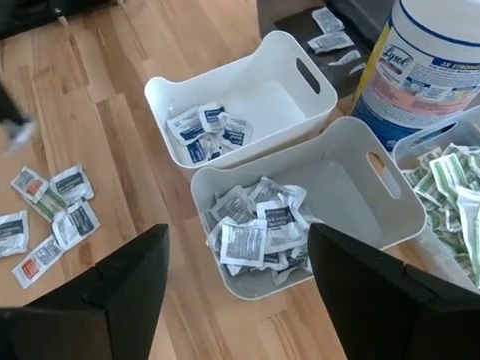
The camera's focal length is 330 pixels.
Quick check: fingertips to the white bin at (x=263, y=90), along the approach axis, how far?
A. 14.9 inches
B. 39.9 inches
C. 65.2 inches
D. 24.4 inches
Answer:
A.
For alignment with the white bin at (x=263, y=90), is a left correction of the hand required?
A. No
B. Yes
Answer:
A.
